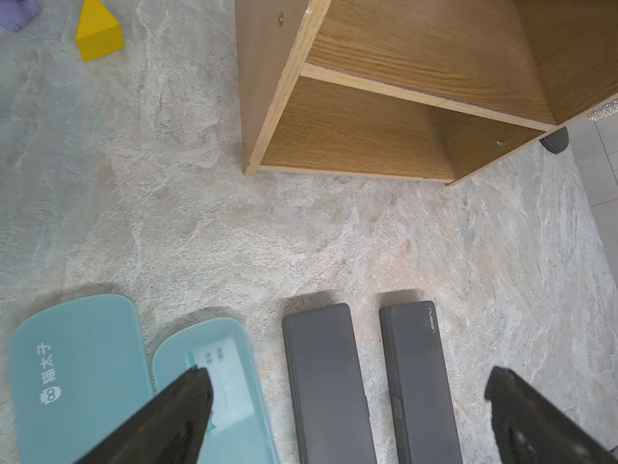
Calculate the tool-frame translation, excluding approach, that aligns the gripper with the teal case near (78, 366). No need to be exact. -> 20 centimetres to the left / 10 centimetres down
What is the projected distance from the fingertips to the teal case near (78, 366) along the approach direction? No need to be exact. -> 8 centimetres
